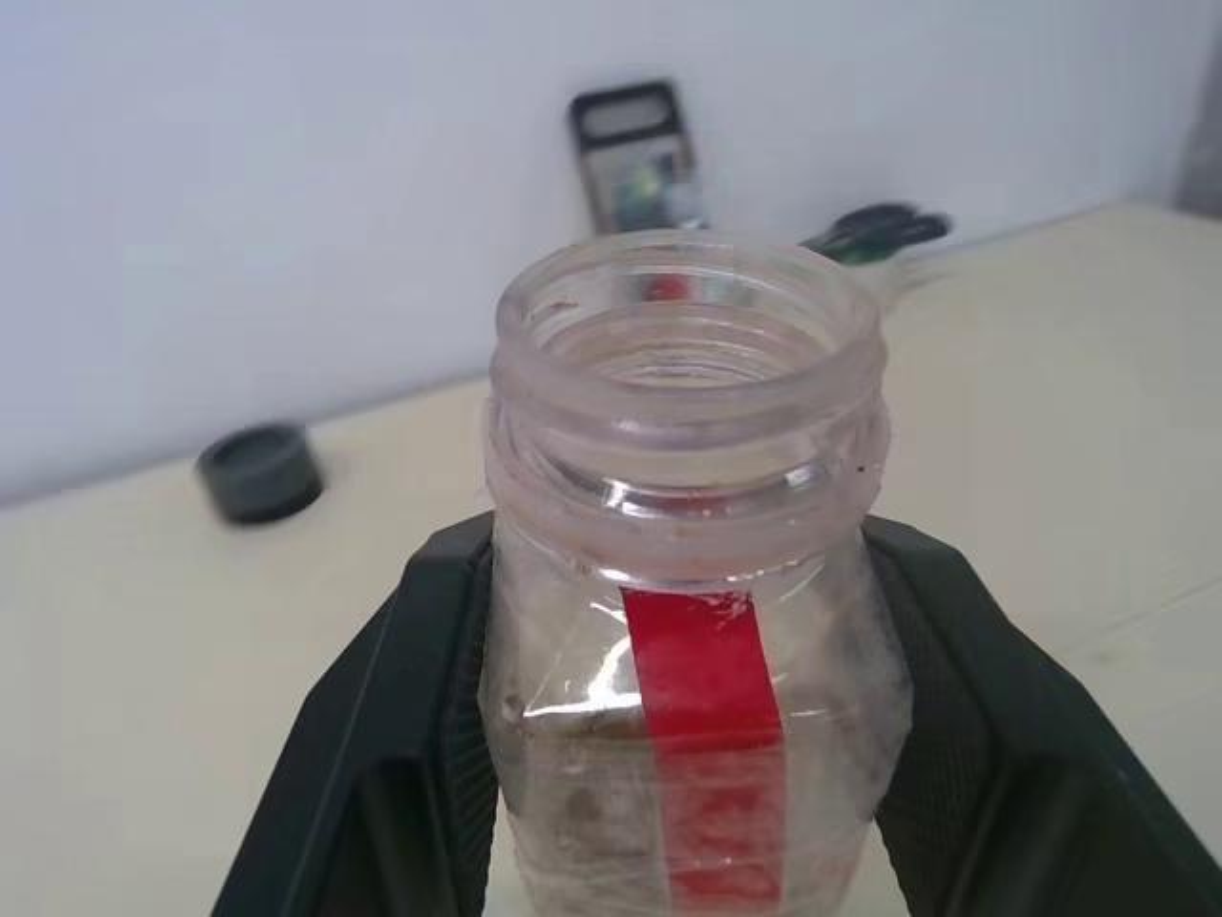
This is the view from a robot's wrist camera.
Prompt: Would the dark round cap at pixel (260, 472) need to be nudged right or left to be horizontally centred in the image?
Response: Right

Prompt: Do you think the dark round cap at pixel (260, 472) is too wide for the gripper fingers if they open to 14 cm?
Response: No

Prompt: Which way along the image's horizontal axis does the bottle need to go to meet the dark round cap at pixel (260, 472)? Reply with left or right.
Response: Left

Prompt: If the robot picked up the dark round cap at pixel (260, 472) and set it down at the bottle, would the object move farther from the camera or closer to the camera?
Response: Closer

